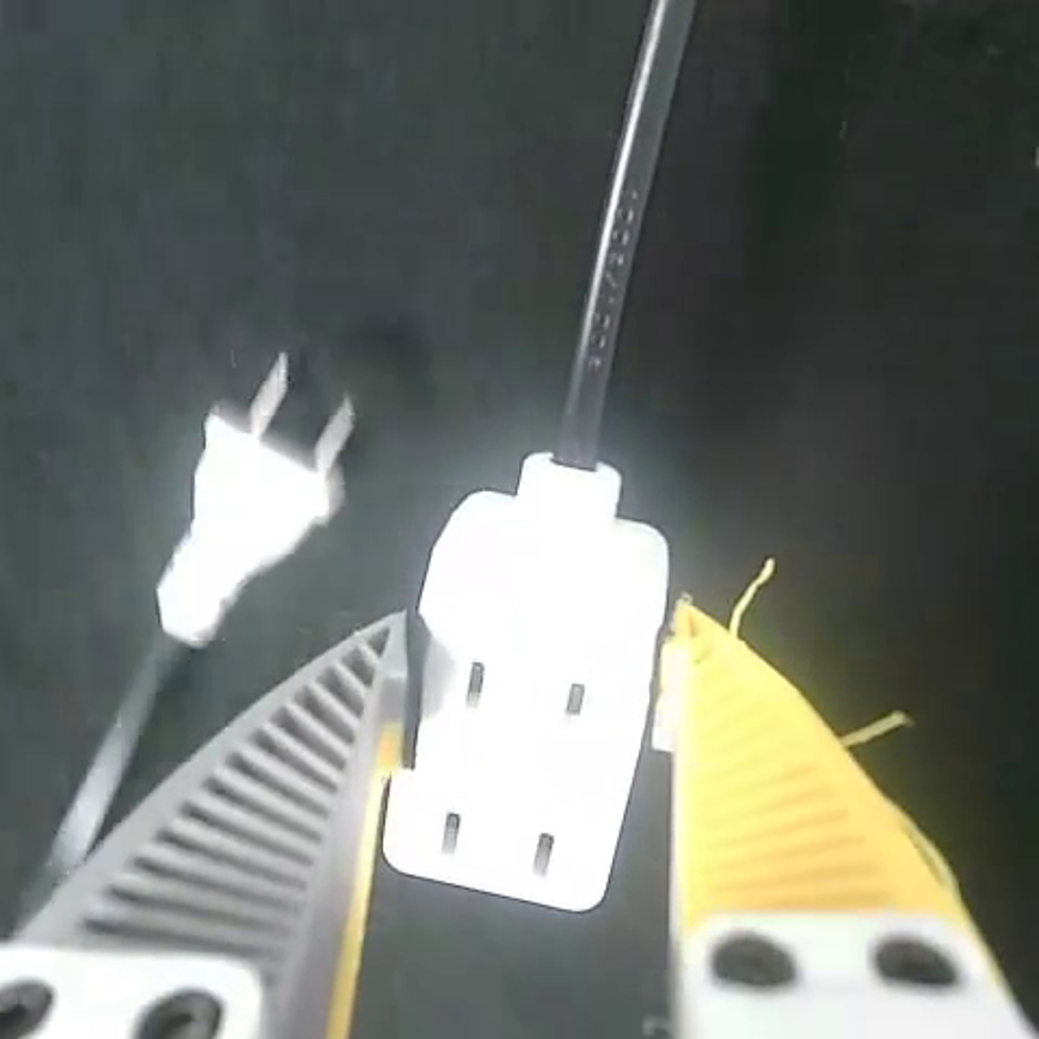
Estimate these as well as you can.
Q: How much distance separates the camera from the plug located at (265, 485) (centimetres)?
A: Around 17.8 cm.
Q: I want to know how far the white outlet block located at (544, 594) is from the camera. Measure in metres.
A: The depth is 0.128 m.
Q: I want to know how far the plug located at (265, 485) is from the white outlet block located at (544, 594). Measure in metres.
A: 0.073 m
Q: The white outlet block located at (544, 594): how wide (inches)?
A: Probably around 1.2 in.
